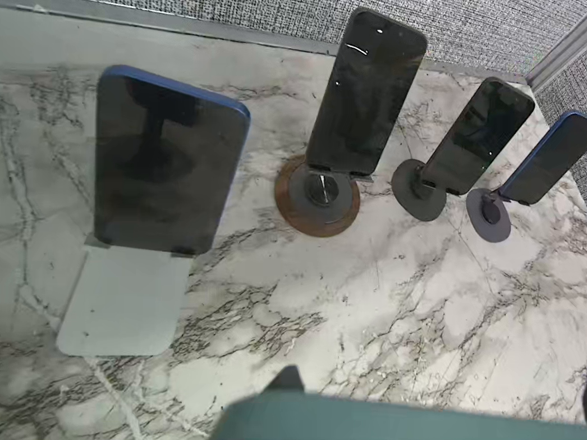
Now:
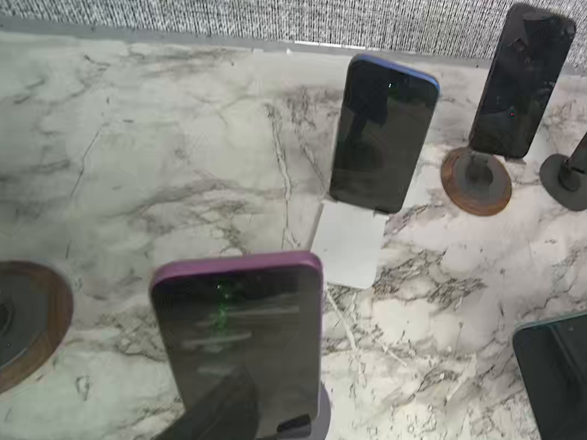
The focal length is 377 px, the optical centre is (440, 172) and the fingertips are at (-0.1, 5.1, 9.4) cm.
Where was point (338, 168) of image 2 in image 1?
[105, 202]
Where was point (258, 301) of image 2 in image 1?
out of view
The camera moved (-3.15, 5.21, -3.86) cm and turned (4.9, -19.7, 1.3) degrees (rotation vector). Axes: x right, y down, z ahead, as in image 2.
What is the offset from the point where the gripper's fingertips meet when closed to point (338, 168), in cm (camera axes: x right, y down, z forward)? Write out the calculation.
Match in image 1: (105, 202)
Lens distortion: small
Corrected for the turn = (105, 202) rotated by (-4.9, 19.7, -1.3) degrees = (287, 231)
Parallax in y = 231 - 168 = 63 px
Pixels from centre = 231 - 172 = 59 px
Depth = (focal length * move down - pixels from centre * move ahead) / parallax = (377 * 5.21 - 59 * (-3.86)) / 63 = (1964.17 - (-227.74)) / 63 = 2191.91 / 63 = 34.8 cm
Right of the camera = (x - centre x) * depth / focal length = (338 - 440) * 34.8 / 377 = -9.4 cm
Down from the camera = (y - centre y) * depth / focal length = (168 - 172) * 34.8 / 377 = -0.4 cm
From the fingertips = (right, down, depth) - fingertips = (-9.4, -0.4, 34.8) - (-0.1, 5.1, 9.4) = (-9.3, -5.5, 25.4) cm
Would closing now pinch that exact spot? no
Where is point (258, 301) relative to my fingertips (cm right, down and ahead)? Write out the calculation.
Match in image 1: out of view, so can't triangulate
Depth ~ 18.0 cm
Right of the camera ~ -8.8 cm
Down from the camera ~ 5.8 cm
From the fingertips = (right, down, depth) - fingertips = (-8.8, 5.8, 18.0) - (-0.1, 5.1, 9.4) = (-8.7, 0.7, 8.6) cm
Would closing now pinch that exact spot? no
